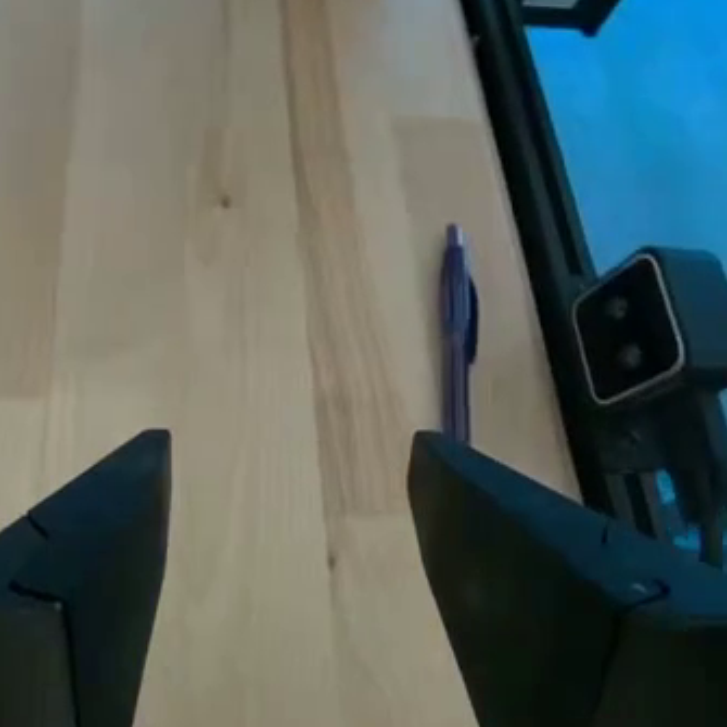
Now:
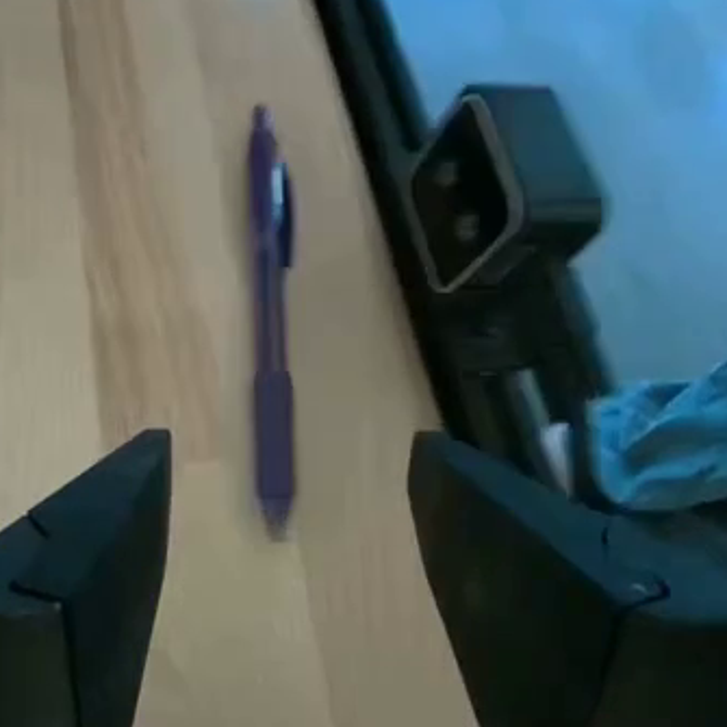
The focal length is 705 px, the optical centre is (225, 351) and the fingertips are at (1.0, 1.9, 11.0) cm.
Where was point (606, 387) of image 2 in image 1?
out of view
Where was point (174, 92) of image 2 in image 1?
[382, 206]
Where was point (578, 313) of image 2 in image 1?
[721, 441]
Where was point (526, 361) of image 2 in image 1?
[668, 469]
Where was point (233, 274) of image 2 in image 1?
[426, 363]
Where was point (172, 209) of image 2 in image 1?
[379, 305]
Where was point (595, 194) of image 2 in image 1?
out of view
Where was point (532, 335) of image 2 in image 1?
[677, 450]
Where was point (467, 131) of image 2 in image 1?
[642, 282]
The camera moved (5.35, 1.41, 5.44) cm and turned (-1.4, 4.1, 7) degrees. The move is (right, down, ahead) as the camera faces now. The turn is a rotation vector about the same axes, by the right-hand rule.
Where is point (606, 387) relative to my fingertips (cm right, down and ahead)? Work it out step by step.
In image 1: out of view, so can't triangulate
Estimated depth ≈ 17.2 cm
Right of the camera = (x - centre x) * depth / focal length = (606 - 225) * 17.2 / 705 = 9.3 cm
Down from the camera = (y - centre y) * depth / focal length = (387 - 351) * 17.2 / 705 = 0.9 cm
From the fingertips = (right, down, depth) - fingertips = (9.3, 0.9, 17.2) - (1.0, 1.9, 11.0) = (8.3, -1.0, 6.2) cm
Between the fingers? no
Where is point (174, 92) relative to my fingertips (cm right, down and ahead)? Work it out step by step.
In image 1: (382, 206)
Lens distortion: small
Without the rotation = (382, 206) rotated by (1.4, -4.1, -7) degrees = (311, 175)
Parallax in x = 311 - 174 = 137 px
Pixels from centre = 311 - 225 = 86 px
Depth = (focal length * move right - pixels from centre * move ahead) / parallax = (705 * 5.35 - 86 * 5.44) / 137 = (3771.75 - 467.84) / 137 = 3303.91 / 137 = 24.1 cm
Right of the camera = (x - centre x) * depth / focal length = (174 - 225) * 24.1 / 705 = -1.7 cm
Down from the camera = (y - centre y) * depth / focal length = (92 - 351) * 24.1 / 705 = -8.9 cm
From the fingertips = (right, down, depth) - fingertips = (-1.7, -8.9, 24.1) - (1.0, 1.9, 11.0) = (-2.7, -10.8, 13.1) cm
Between the fingers? no
